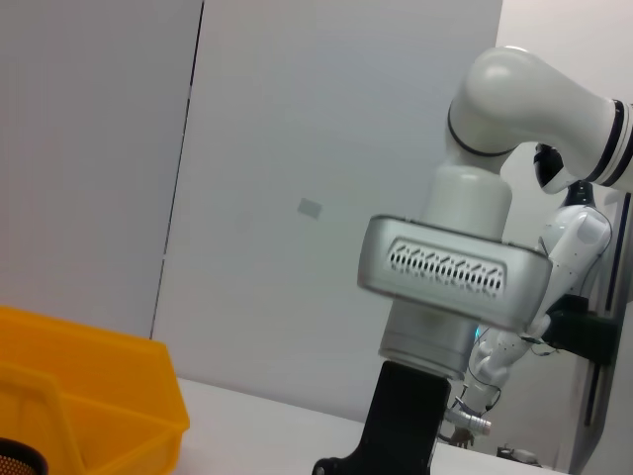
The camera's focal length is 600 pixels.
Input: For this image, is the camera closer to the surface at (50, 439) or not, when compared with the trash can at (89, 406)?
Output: Yes.
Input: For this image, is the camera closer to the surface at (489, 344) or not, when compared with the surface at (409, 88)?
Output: No.
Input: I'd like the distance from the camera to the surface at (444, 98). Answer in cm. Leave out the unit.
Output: 77.2
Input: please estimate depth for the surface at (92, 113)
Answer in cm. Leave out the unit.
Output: 82.9
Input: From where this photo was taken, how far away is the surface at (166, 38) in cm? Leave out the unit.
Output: 82.2
